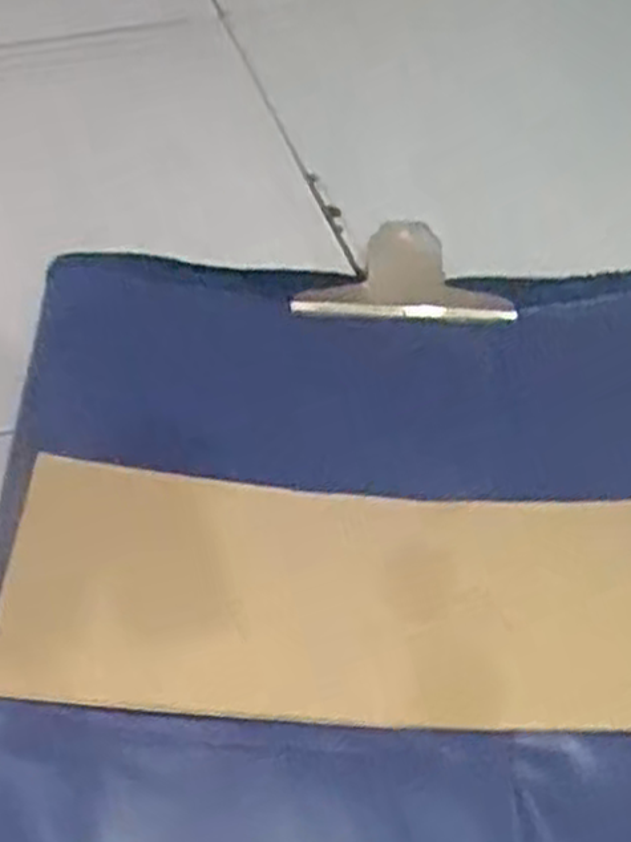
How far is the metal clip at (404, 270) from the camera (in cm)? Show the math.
Edge pixels: (290, 304), (516, 311)
Physical size: about 14.6 cm
Size in the image = sqrt((516 - 290)^2 + (311 - 304)^2) = 226 px
Focal length: about 970 px
Distance = focal length * physical size / size in the image = 970 * 14.6 / 226 = 62.7 cm
